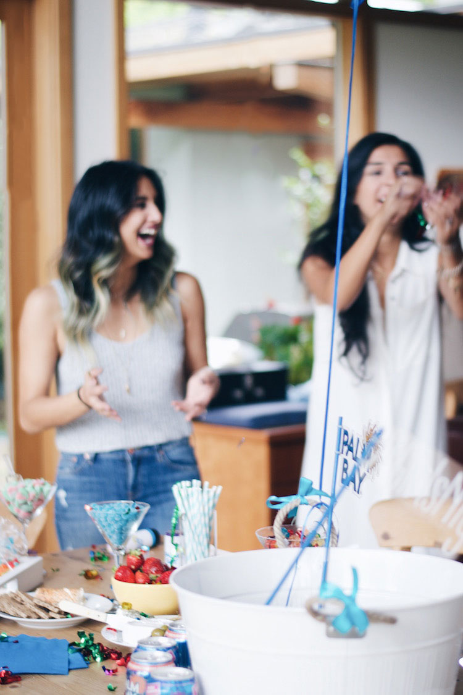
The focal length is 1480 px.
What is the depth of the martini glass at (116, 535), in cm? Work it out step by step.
Opposite edges: (116, 500), (116, 567)
True size ≈ 11.6 cm
Size in pixels = 567 - 500 = 67 px
Distance from the camera = focal length × true size / size in pixels = 1480 × 11.6 / 67 = 256.2 cm
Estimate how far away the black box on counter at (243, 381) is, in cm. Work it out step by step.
Opposite edges: (209, 403), (286, 394)
True size ≈ 23.6 cm
Size in pixels = √((286 - 209)² + (403 - 394)²) = 78 px
Distance from the camera = focal length × true size / size in pixels = 1480 × 23.6 / 78 = 447.8 cm
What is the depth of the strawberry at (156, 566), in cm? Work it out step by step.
Opposite edges: (142, 568), (167, 568)
True size ≈ 4.3 cm
Size in pixels = 167 - 142 = 25 px
Distance from the camera = focal length × true size / size in pixels = 1480 × 4.3 / 25 = 254.6 cm
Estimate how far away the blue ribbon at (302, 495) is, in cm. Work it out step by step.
Opposite edges: (267, 506), (311, 481)
True size ≈ 7.5 cm
Size in pixels = √((311 - 267)² + (506 - 481)²) = 51 px
Distance from the camera = focal length × true size / size in pixels = 1480 × 7.5 / 51 = 217.6 cm
